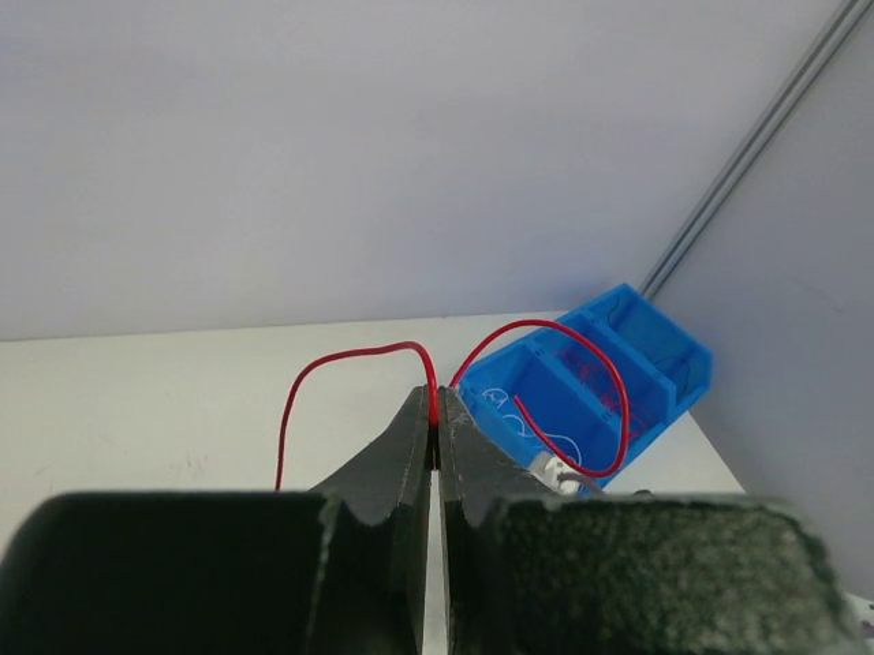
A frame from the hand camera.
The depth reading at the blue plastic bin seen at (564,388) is 0.790 metres.
